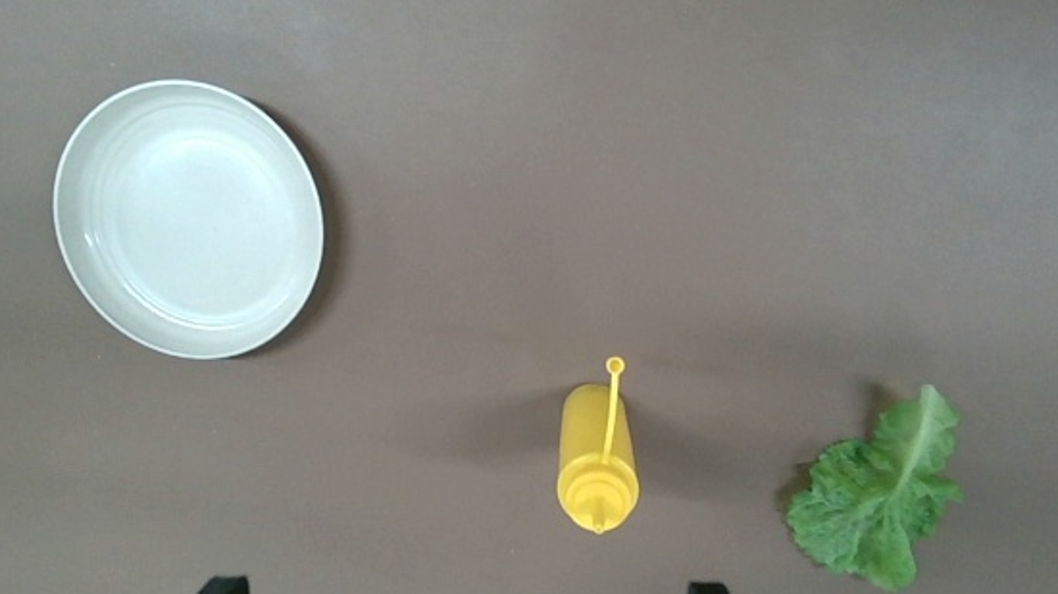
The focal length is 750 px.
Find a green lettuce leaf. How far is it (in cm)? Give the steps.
Location: (880, 491)
Endpoints: (828, 448), (943, 514)
Size in the image = sqrt((943 - 828)^2 + (514 - 448)^2) = 133 px
Physical size: about 10.2 cm
Distance from the camera = focal length * physical size / size in the image = 750 * 10.2 / 133 = 57.5 cm
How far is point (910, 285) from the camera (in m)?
0.534
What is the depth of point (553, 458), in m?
0.584
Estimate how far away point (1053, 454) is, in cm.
55.8
